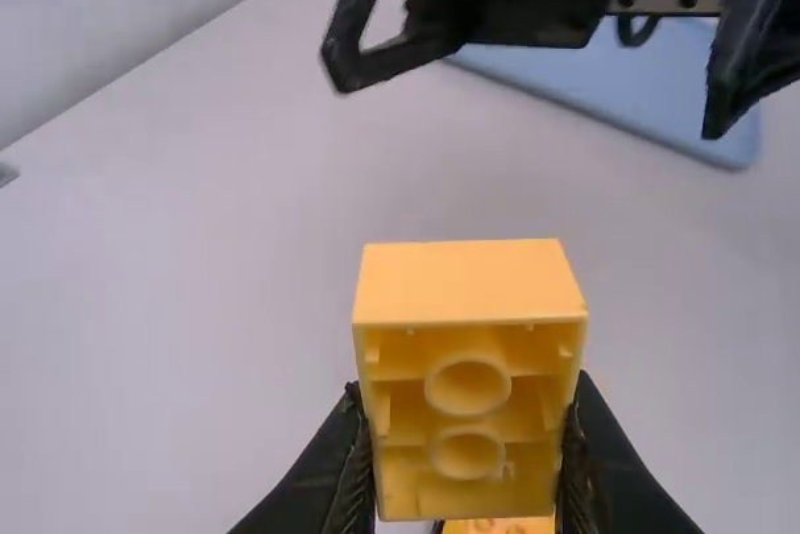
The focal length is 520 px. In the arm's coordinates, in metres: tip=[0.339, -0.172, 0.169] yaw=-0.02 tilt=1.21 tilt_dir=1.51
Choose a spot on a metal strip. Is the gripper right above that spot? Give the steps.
Metal strip: pixel (655, 1)
Where the gripper would land: (435, 409)
Gap right in the image ≈ 0.072 m
Gap up in the image ≈ 0.130 m
Image right, in the arm's axes = (cos(yaw), sin(yaw)) = (cos(-0.02), sin(-0.02)) = (1.000, -0.020)
Image up, in the arm's axes = (-sin(yaw), cos(yaw)) = (0.020, 1.000)
Move = gap right · image right + gap up · image up = 0.072 · (1.000, -0.020) + 0.130 · (0.020, 1.000) = (0.075, 0.129) m
Target = tip + move = (0.339, -0.172) + (0.075, 0.129) = (0.414, -0.043) m
Length of the move = √(0.075² + 0.129²) = 0.149 m
Lined up (within 0.02 m)? 0.149 ≥ 0.02, so no
